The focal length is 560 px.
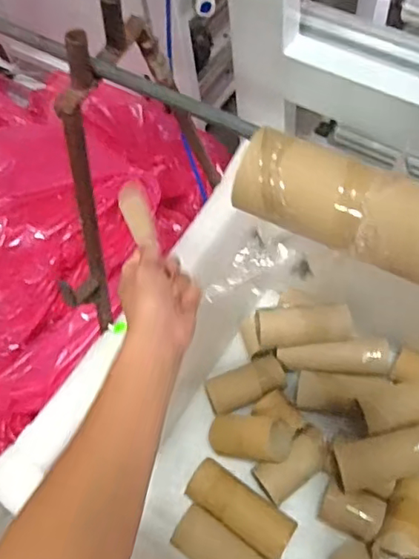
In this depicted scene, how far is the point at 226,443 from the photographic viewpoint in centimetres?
113.5

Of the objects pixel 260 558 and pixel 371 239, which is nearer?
pixel 371 239

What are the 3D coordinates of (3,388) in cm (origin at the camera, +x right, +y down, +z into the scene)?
(-43.3, 22.7, 121.6)

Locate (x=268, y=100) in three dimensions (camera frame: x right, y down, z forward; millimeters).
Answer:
(101, -306, 928)

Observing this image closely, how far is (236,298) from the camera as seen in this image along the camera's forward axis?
1241 millimetres

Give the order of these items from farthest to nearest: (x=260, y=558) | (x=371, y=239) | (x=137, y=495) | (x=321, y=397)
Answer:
(x=321, y=397)
(x=260, y=558)
(x=371, y=239)
(x=137, y=495)

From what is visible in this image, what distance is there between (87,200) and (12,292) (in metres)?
0.60

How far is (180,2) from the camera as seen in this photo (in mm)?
1117

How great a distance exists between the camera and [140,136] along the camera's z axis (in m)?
1.38

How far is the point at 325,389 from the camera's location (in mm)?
1134

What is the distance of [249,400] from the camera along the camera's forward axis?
3.912 ft

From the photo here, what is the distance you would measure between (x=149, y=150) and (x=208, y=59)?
0.939ft

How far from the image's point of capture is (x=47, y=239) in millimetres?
1180

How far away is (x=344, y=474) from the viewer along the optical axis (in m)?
1.03

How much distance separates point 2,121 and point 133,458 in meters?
1.22

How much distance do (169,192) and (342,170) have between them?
3.129ft

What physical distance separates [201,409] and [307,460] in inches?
9.67

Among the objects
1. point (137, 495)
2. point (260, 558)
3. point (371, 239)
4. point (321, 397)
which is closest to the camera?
point (137, 495)

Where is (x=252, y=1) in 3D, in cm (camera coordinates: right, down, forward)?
(6.3, -41.1, 79.3)

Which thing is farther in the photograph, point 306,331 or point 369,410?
point 306,331

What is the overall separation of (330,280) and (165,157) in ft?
1.68

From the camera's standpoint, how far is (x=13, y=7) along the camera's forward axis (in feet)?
4.76

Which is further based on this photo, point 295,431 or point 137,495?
point 295,431
